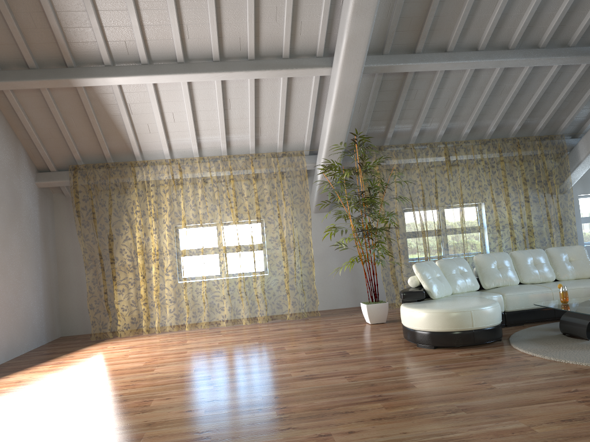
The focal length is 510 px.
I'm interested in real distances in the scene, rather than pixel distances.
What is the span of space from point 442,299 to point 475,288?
2.52 ft

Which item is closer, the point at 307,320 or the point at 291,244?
the point at 307,320

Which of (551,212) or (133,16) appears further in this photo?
(551,212)

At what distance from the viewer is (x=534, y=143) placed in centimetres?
1307

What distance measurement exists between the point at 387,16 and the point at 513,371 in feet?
14.0

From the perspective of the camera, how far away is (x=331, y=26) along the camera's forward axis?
6.09 m

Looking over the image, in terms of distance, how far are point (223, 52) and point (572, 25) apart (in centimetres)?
447

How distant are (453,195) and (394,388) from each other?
399 inches

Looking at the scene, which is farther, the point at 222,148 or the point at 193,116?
the point at 222,148

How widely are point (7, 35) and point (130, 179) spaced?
34.5ft

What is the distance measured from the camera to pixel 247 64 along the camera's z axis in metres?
6.25

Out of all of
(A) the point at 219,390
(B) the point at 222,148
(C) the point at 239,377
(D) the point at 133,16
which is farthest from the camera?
(B) the point at 222,148

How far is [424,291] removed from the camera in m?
5.56

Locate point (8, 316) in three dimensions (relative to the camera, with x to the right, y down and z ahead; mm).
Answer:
(-3545, 1179, 6318)

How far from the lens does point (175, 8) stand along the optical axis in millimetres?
5541

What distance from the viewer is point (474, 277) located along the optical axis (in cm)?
602

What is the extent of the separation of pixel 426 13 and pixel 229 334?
473 centimetres

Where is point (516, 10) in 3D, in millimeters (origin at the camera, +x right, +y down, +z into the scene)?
(2706, -2572, 6241)

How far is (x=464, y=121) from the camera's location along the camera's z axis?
26.2 ft

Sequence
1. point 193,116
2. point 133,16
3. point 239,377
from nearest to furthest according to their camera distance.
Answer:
point 239,377 → point 133,16 → point 193,116

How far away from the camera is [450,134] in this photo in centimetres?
824

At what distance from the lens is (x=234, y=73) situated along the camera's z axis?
6.18 m

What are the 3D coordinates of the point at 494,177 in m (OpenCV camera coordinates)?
(5.11, -1.11, 13.07)
